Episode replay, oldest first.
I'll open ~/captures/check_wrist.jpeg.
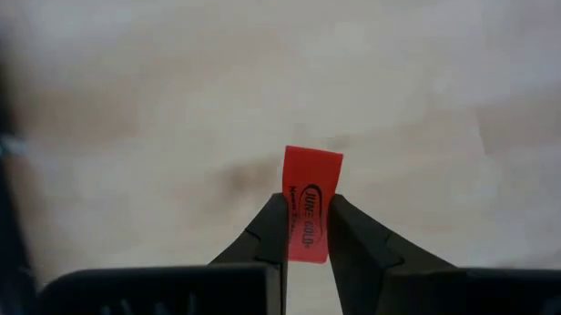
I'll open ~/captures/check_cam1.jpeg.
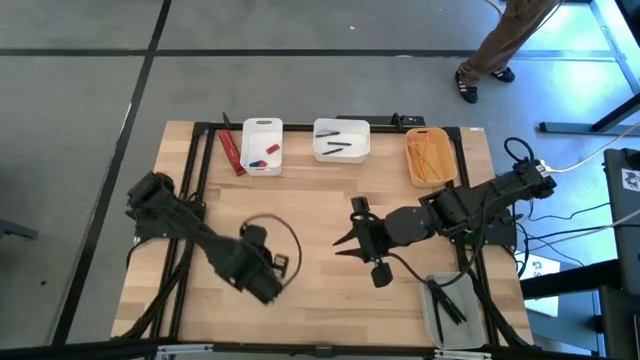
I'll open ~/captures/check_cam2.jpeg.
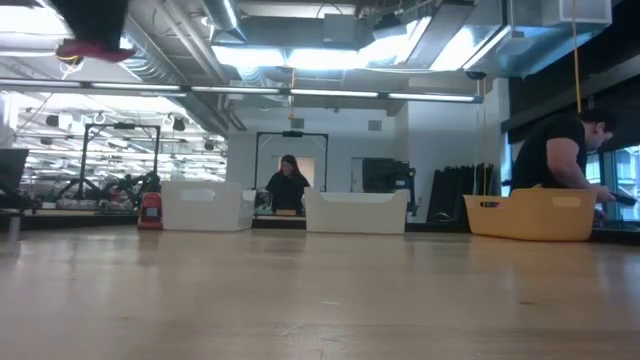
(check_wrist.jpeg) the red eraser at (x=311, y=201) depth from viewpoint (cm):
10.3
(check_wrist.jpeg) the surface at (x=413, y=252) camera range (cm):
6.5
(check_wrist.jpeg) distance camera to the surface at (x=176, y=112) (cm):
25.3
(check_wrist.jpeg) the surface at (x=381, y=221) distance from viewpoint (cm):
25.4
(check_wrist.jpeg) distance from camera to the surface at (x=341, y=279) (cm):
8.1
